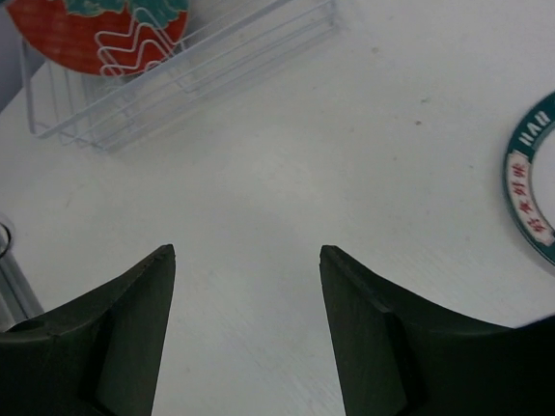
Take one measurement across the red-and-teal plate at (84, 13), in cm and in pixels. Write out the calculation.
Physical size ≈ 21.0 cm
Edge pixels: (12, 17), (187, 17)
Apparent size = 187 - 12 = 175 px
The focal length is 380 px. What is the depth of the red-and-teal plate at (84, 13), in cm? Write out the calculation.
Distance from the camera = focal length * physical size / apparent size = 380 * 21.0 / 175 = 45.6 cm
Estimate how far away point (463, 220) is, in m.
0.37
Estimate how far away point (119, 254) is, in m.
0.49
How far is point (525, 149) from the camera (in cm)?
34.5
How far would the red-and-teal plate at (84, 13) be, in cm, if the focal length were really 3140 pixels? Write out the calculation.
Distance from the camera = focal length * physical size / apparent size = 3140 * 21.0 / 175 = 376.8 cm
